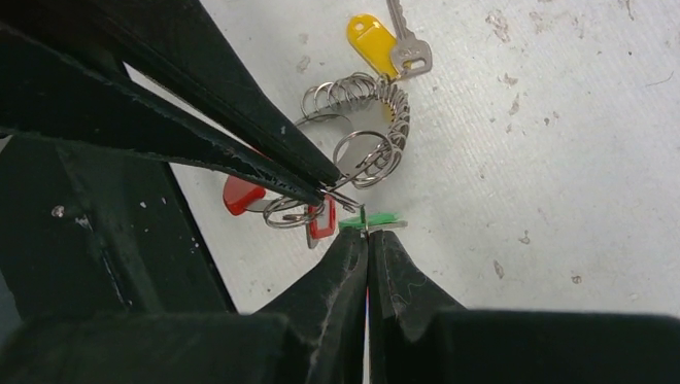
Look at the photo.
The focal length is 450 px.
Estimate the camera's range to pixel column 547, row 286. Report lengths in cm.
25.3 cm
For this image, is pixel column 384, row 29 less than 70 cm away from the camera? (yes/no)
Yes
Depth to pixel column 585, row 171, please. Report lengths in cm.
25.0 cm
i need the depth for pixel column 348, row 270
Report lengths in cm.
10.4 cm
